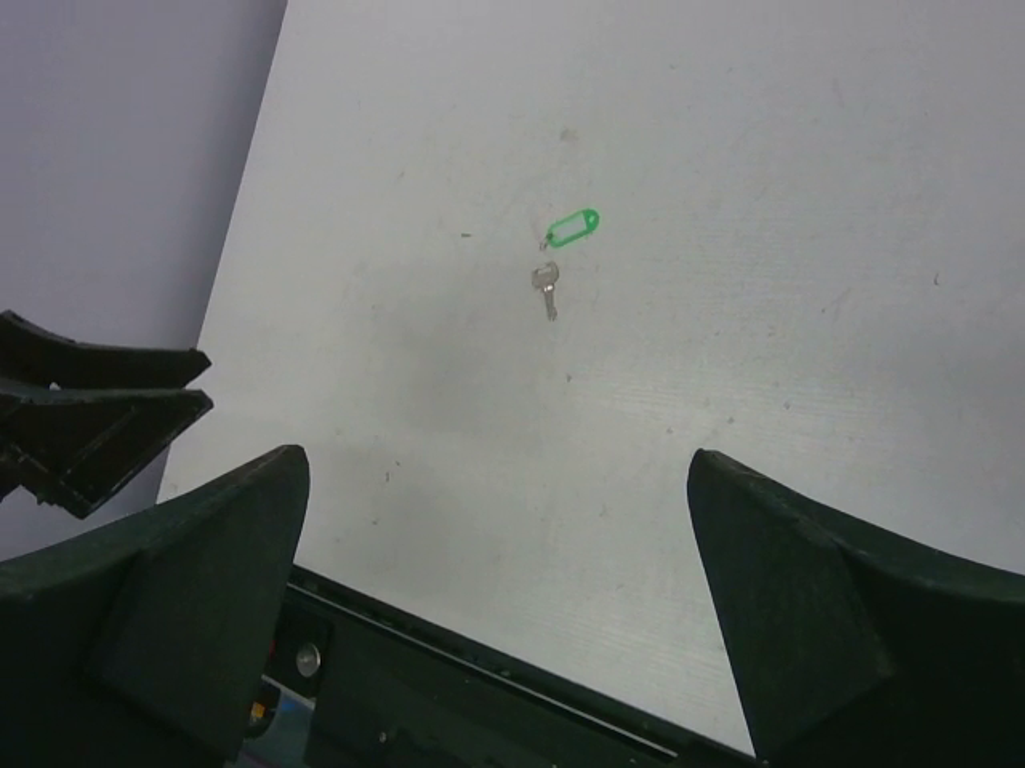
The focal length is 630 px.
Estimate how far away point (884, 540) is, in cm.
9.1
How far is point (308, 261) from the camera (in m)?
0.72
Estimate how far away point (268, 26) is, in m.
0.87
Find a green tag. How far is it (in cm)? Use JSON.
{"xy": [578, 224], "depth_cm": 53.5}
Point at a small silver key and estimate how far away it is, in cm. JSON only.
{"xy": [542, 279], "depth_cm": 54.3}
